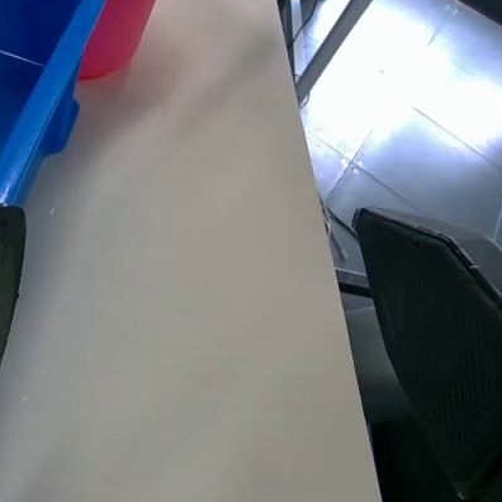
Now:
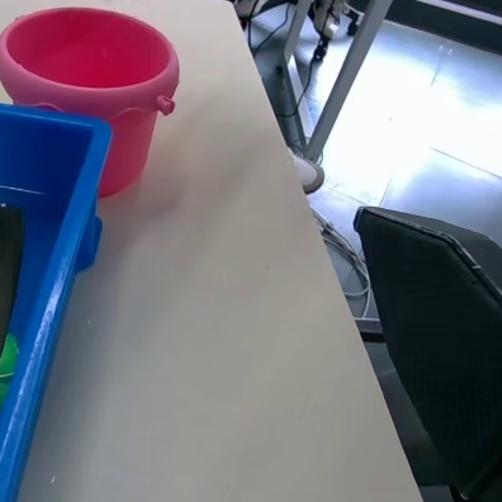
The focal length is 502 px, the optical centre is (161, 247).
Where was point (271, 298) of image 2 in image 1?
[253, 220]
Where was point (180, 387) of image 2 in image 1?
[143, 298]
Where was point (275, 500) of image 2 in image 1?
[229, 428]
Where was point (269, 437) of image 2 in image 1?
[231, 364]
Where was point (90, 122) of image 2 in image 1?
out of view
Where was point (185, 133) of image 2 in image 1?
[184, 27]
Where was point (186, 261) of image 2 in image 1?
[167, 165]
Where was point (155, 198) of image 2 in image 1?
[141, 91]
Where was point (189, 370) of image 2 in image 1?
[155, 282]
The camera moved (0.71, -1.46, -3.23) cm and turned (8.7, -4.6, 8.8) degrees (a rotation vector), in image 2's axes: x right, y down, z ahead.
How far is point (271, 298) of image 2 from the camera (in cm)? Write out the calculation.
Match in image 1: (253, 220)
Lens distortion: small
With the camera's turn undone = (253, 220) rotated by (-8.7, 4.6, -8.8) degrees = (296, 279)
Disparity in x = 296 - 271 = 25 px
Pixels from centre = 296 - 161 = 135 px
Depth = (focal length * move right - pixels from centre * move ahead) / disparity = (502 * 0.71 - 135 * (-3.23)) / 25 = (356.42 - (-436.05)) / 25 = 792.47 / 25 = 31.7 cm
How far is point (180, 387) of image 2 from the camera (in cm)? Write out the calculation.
Match in image 1: (143, 298)
Lens distortion: small
With the camera's turn undone = (143, 298) rotated by (-8.7, 4.6, -8.8) degrees = (198, 376)
Disparity in x = 198 - 180 = 18 px
Pixels from centre = 198 - 161 = 37 px
Depth = (focal length * move right - pixels from centre * move ahead) / disparity = (502 * 0.71 - 37 * (-3.23)) / 18 = (356.42 - (-119.51)) / 18 = 475.93 / 18 = 26.4 cm
